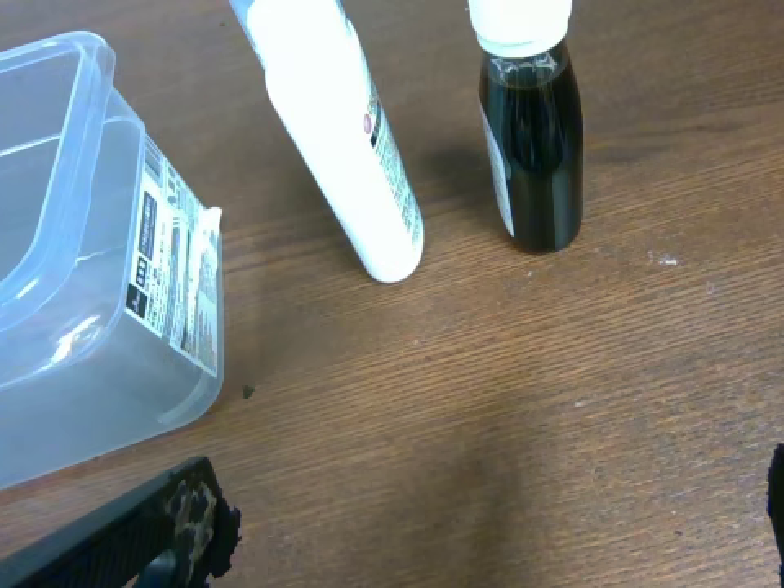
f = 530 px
> is the label sticker near 170,253 more right than the gripper fingers
Reply YES or NO.
NO
> Along the approach vector, what's the offset from the TCP to the label sticker near 170,253, in metres? Reply in plain English.
Still 0.12 m.
> Which way and how far, horizontally and vertically, to line the fingers up with the white bottle near 338,139, in metres? Reply in plain English.
The offset is 0.04 m left and 0.04 m up.
